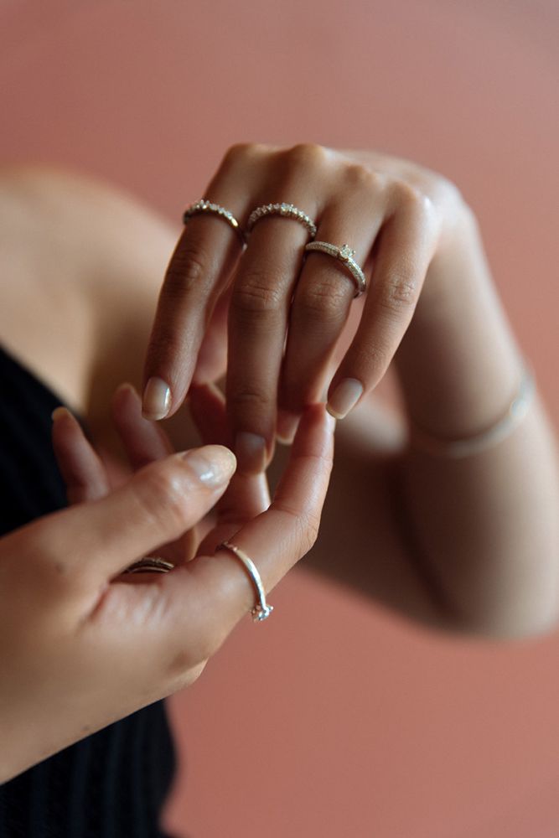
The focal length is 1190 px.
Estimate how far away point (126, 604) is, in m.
0.262
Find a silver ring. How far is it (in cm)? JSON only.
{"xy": [255, 578], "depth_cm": 27.4}
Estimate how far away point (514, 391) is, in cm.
43.2
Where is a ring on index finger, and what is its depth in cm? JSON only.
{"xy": [214, 211], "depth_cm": 34.3}
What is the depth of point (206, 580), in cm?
26.9
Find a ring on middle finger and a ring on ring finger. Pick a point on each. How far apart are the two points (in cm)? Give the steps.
Ring on middle finger: pixel (283, 212), depth ≈ 33.6 cm
Ring on ring finger: pixel (345, 261), depth ≈ 32.8 cm
Gap across the image ≈ 2.3 cm
Depth gap = 33.6 − 32.8 = 0.8 cm
Distance = √(gap across the image² + depth gap²) = √(2.3² + 0.8²) = 2.4 cm
